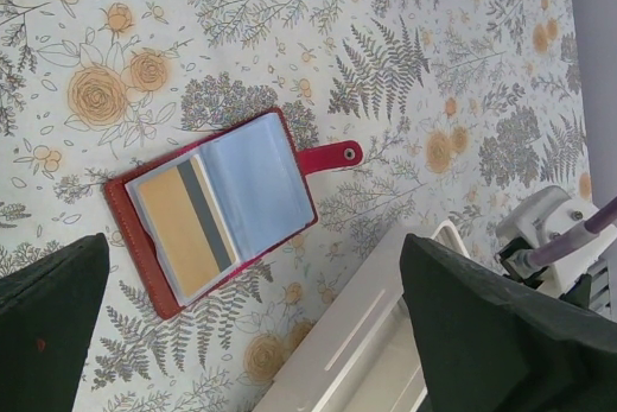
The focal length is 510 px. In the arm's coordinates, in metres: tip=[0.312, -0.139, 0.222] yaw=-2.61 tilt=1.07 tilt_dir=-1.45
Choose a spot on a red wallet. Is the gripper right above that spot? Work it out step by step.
Red wallet: at (341, 154)
Spot straight below the gripper: (62, 229)
Error right in the image ≈ 0.212 m
Error up in the image ≈ 0.060 m
Image right, in the arm's axes = (cos(yaw), sin(yaw)) = (cos(-2.61), sin(-2.61)) = (-0.862, -0.507)
Image up, in the arm's axes = (-sin(yaw), cos(yaw)) = (0.507, -0.862)
Move = error right × image right + error up × image up = 0.212 × (-0.862, -0.507) + 0.060 × (0.507, -0.862) = (-0.152, -0.159) m
New position = tip + move = (0.312, -0.139) + (-0.152, -0.159) = (0.160, -0.298) m
Distance to move = √((-0.152)² + (-0.159)²) = 0.220 m
Lined up (within 0.02 m)? 0.220 ≥ 0.02, so no
